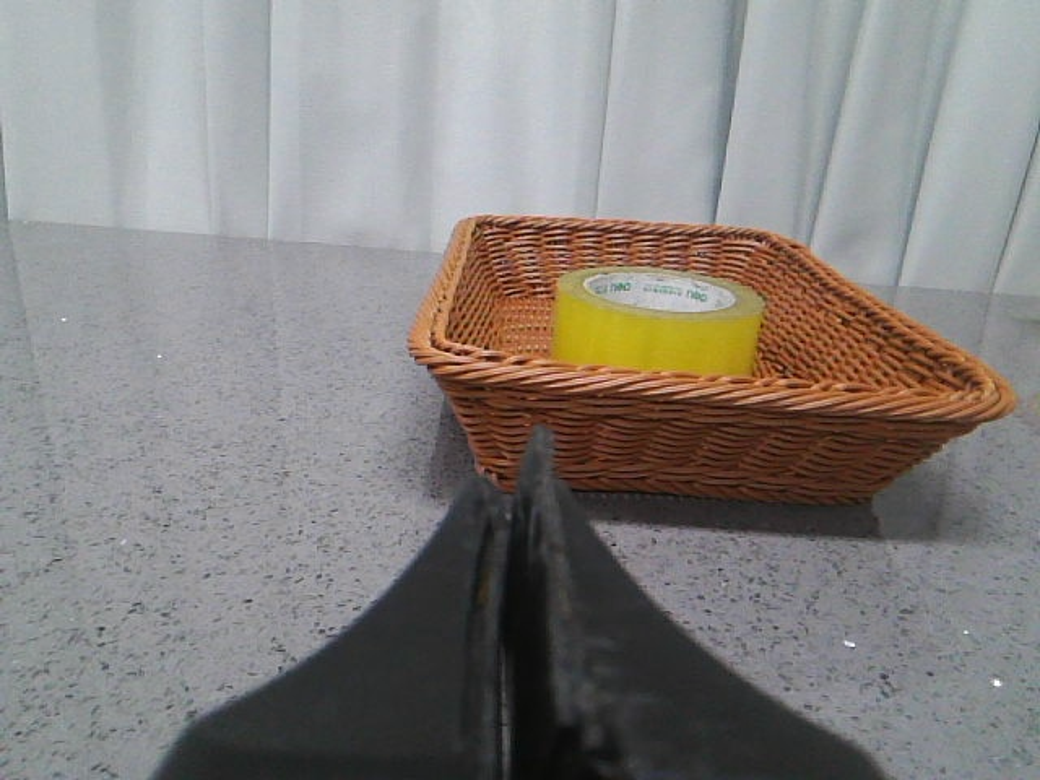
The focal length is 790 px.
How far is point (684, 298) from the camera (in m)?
0.463
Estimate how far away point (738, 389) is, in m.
0.293
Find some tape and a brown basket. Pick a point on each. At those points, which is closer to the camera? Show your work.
Tape: pixel (619, 316), depth ≈ 38.6 cm
Brown basket: pixel (857, 390), depth ≈ 30.0 cm
Depths: 30.0 < 38.6
Closer to the camera: brown basket
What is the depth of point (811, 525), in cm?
33.4
